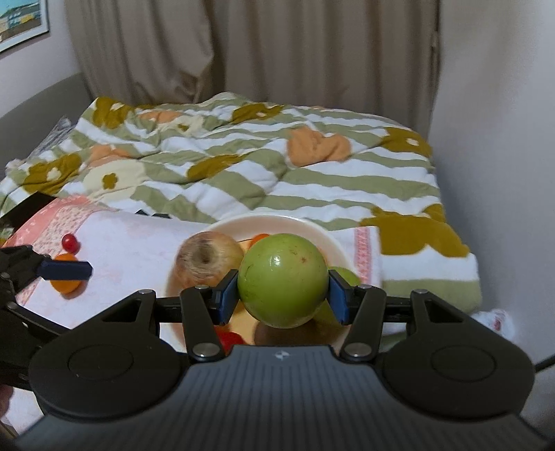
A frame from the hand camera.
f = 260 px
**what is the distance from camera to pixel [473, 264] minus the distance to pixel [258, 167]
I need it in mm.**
-351 mm

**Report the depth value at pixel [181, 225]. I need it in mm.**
369 mm

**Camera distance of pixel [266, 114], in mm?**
1138 mm

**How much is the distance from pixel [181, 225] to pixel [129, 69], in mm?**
1385 mm

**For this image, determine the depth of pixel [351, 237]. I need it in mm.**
340 mm

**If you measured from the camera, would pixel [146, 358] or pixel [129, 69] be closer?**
pixel [146, 358]

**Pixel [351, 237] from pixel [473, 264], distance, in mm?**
262 mm

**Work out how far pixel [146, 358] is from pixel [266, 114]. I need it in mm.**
1195 mm

